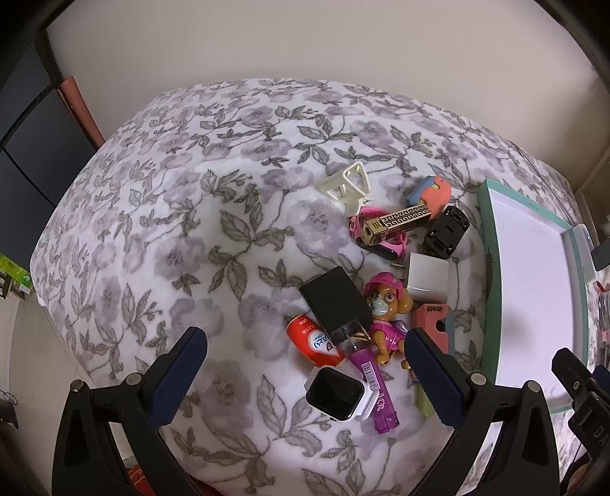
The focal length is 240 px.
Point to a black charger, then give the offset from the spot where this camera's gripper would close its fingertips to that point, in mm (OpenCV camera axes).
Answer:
[334, 301], offset (24, -4, 50)

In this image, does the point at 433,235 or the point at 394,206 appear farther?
the point at 394,206

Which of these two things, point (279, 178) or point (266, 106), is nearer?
point (279, 178)

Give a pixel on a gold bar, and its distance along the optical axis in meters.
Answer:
(398, 227), 0.205 meters

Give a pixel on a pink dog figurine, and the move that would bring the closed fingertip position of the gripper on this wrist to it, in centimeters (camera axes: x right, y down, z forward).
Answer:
(385, 317), offset (6.7, 1.0, 5.1)

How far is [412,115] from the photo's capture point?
0.342m

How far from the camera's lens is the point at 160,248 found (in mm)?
254

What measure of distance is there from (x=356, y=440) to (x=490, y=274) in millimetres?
219

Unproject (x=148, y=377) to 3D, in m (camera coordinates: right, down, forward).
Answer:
(-0.056, 0.042, 0.063)

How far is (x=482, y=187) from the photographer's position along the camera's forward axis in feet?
0.782

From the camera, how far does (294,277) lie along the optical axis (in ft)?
0.749

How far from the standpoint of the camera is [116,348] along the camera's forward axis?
0.660 ft

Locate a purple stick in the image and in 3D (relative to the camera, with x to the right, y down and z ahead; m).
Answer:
[382, 407], at (0.066, 0.121, 0.161)

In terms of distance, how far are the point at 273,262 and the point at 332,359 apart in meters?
0.113

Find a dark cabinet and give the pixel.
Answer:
(27,126)

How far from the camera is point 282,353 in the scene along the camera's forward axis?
0.198 m

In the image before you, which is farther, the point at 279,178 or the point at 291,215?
the point at 279,178

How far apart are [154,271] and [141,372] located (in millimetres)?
121

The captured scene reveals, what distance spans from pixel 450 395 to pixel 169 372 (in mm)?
102

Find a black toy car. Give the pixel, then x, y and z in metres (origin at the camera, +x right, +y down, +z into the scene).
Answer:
[446, 233], at (0.147, -0.030, 0.208)

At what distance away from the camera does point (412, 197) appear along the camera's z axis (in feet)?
0.783

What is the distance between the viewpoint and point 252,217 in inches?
10.29

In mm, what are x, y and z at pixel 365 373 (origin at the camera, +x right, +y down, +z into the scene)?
(51, 93, 176)
